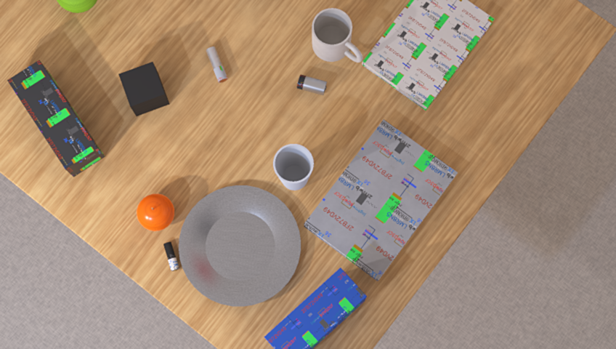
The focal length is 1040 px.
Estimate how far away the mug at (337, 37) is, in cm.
191.7
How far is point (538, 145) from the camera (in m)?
2.657
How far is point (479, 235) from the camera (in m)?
2.609
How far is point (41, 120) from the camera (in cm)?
180.2
